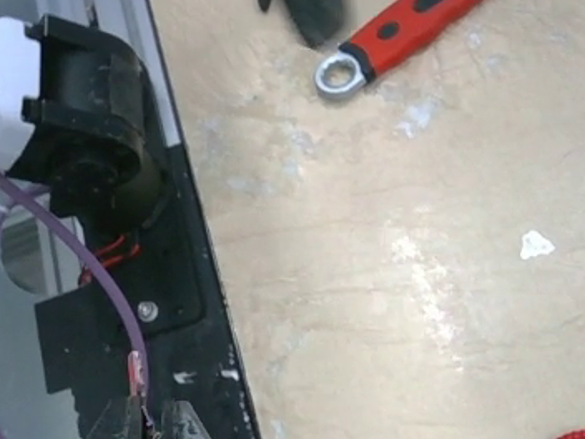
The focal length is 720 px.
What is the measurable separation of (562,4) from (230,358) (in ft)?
0.98

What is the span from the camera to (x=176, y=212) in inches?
18.94

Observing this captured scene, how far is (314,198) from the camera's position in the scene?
47.5 cm

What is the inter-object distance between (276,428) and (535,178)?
208 mm

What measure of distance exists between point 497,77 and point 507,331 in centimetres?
16.1

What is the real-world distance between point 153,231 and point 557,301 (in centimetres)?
24.5

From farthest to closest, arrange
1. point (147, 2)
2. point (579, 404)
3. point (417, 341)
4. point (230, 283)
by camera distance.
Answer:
point (147, 2) > point (230, 283) > point (417, 341) > point (579, 404)

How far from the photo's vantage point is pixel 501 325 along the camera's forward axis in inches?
16.56

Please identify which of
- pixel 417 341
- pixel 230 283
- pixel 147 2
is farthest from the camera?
pixel 147 2

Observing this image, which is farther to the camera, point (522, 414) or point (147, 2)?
point (147, 2)

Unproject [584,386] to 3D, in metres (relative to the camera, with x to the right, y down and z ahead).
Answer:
(0.150, 0.088, 0.400)

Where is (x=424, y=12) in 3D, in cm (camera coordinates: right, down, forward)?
(8.0, -13.0, 49.3)

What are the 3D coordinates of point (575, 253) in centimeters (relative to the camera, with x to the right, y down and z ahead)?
(15.3, 2.0, 42.9)

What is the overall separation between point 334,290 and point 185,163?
0.14 meters

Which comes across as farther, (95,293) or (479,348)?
(95,293)

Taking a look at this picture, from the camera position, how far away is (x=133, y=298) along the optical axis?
46.1 cm

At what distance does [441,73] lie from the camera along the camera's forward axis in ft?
1.61

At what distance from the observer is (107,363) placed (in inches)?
17.63

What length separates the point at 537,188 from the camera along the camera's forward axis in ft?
1.47

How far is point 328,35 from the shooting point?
4.49 inches

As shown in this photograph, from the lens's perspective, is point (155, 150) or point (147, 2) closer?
point (155, 150)

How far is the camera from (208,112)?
51.8cm

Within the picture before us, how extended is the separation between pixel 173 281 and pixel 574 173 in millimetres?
243
